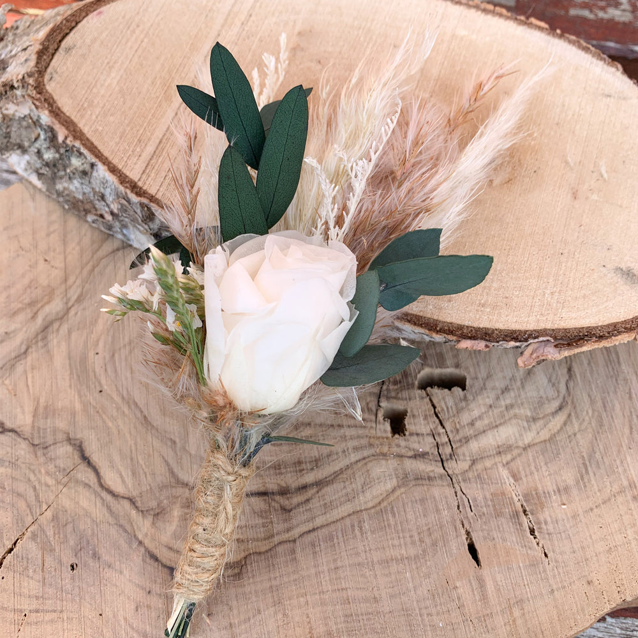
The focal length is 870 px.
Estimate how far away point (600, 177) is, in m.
0.242
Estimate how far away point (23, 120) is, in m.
0.242
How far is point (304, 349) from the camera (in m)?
0.190
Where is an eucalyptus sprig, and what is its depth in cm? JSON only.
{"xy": [252, 145], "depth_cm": 20.7}
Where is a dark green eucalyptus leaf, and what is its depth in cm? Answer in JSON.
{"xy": [283, 155], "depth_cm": 20.0}
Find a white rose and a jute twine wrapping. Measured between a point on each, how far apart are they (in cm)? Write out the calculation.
White rose: at (275, 315), depth ≈ 18.3 cm
Jute twine wrapping: at (212, 524), depth ≈ 21.9 cm
Gap in the image plane ≈ 5.5 cm
Depth gap = 21.9 - 18.3 = 3.6 cm
Distance = √(gap in the image plane² + depth gap²) = √(5.5² + 3.6²) = 6.6 cm
